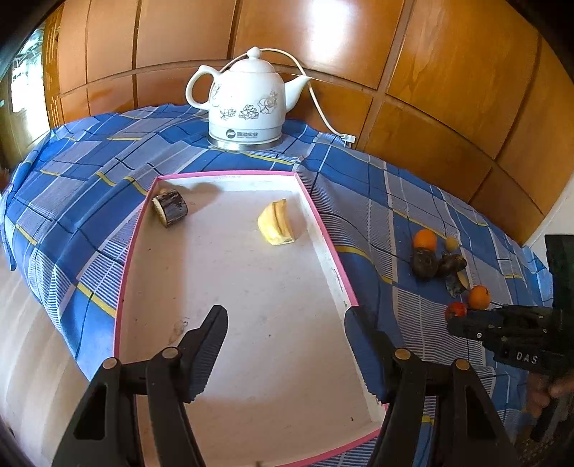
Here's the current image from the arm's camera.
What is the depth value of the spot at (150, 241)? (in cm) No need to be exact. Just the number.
21
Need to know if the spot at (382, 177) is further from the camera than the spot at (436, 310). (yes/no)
yes
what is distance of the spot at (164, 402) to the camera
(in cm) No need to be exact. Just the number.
5
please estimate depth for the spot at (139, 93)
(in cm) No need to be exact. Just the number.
49
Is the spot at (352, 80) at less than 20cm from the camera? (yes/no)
no
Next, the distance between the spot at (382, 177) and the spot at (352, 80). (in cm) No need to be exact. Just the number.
25
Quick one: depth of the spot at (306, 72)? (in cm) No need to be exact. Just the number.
40
